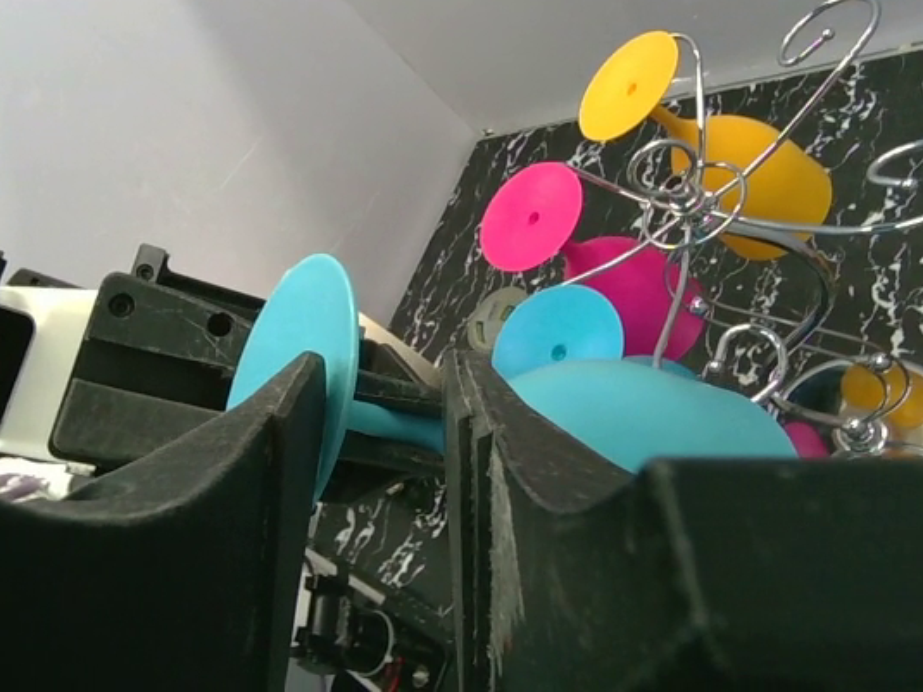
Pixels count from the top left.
<question>For a two-finger grasp, how wide is the pink disc at 532,216? Round it. Say it as you would aloud.</question>
<answer>seven centimetres</answer>
